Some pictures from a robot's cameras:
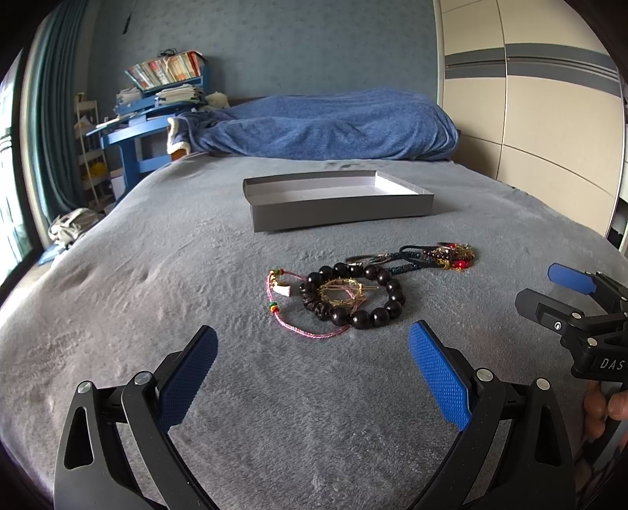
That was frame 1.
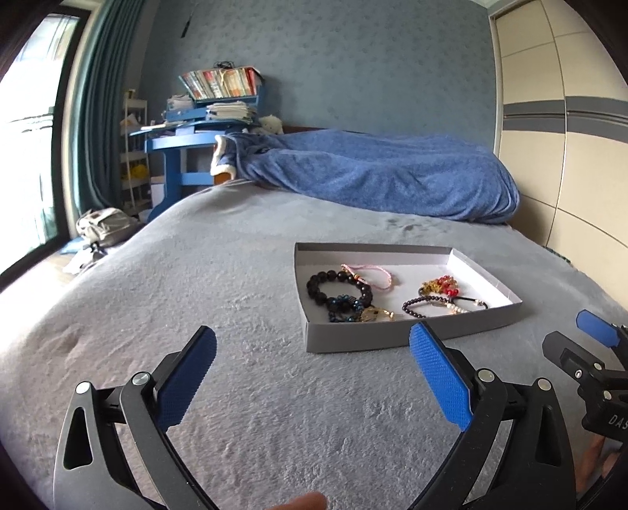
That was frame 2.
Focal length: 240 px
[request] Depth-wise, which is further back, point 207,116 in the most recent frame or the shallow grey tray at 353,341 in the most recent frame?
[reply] Looks like point 207,116 in the most recent frame.
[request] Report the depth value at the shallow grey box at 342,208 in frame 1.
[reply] Around 31.2 cm.
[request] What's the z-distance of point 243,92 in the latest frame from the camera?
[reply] 129.7 cm from the camera.
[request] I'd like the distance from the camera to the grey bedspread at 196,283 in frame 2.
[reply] Estimated at 28.6 cm.
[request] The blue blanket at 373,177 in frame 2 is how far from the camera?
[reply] It's roughly 89.7 cm from the lens.
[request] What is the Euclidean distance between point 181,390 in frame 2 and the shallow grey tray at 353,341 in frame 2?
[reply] Estimated: 15.8 cm.
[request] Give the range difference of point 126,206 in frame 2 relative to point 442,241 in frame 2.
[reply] Point 126,206 in frame 2 is 93.0 cm farther back.
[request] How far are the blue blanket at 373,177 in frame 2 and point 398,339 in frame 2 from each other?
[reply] The distance is about 81.1 cm.
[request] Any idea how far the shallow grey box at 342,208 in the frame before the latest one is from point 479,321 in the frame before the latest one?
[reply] Straight line: 21.6 cm.
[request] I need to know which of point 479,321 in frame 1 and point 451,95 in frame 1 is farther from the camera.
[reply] Farther: point 451,95 in frame 1
